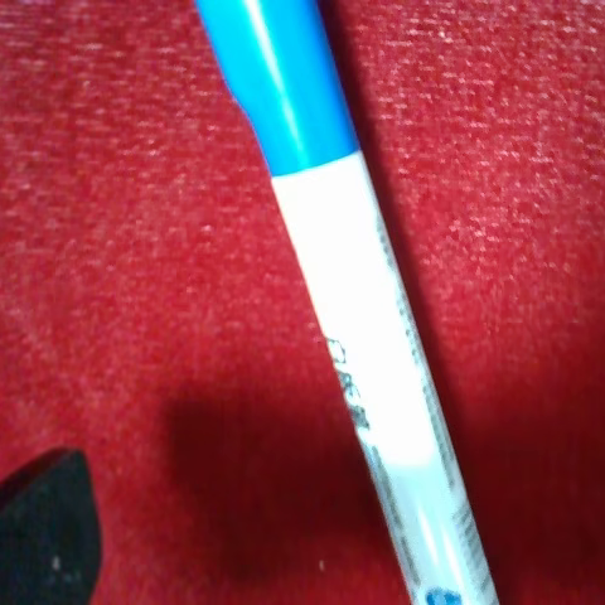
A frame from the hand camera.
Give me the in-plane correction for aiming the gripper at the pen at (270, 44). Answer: 1.9 centimetres to the left and 6.8 centimetres up
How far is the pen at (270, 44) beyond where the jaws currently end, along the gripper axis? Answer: 0.6 centimetres
